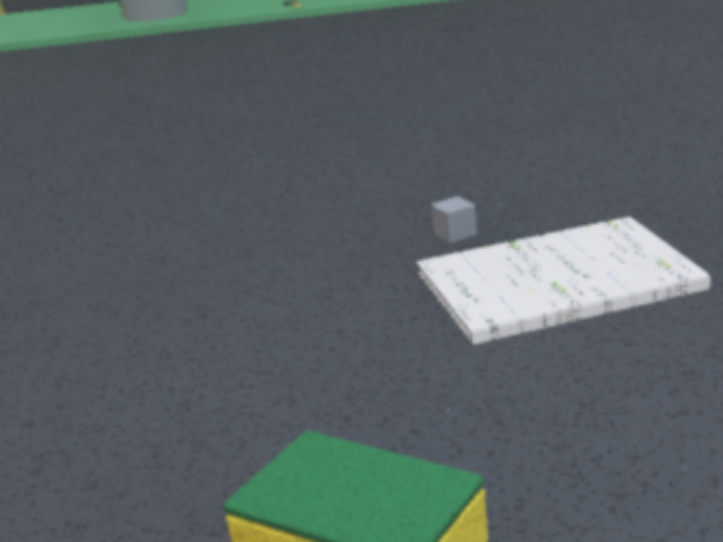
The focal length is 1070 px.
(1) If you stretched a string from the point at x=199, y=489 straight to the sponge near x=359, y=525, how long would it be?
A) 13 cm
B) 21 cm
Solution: A) 13 cm
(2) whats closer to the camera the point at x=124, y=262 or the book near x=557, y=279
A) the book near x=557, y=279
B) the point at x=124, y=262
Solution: A) the book near x=557, y=279
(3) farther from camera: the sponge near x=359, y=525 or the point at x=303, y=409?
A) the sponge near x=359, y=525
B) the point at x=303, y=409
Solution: B) the point at x=303, y=409
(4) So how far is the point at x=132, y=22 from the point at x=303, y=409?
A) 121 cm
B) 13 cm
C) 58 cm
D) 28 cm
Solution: A) 121 cm
